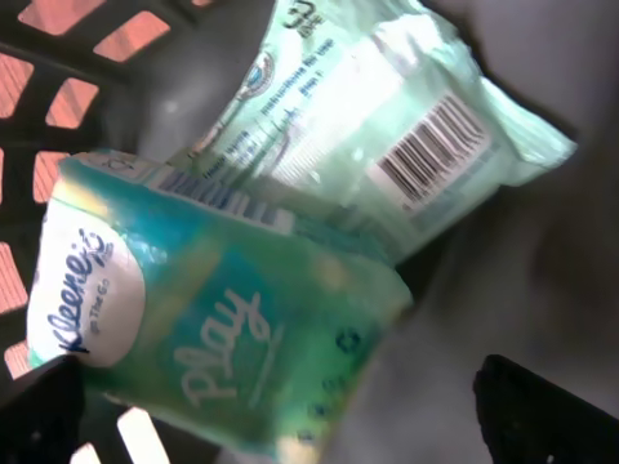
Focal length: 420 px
Q1. If the image were flipped left-to-right, on which side of the teal tissue pack at pixel (208, 322) would the pale green wipes pack at pixel (375, 103) be, left or right?
1) right
2) left
A1. 2

Q2. After spinning the image a half circle, would the teal tissue pack at pixel (208, 322) lie left or right of centre?
1) left
2) right
A2. 2

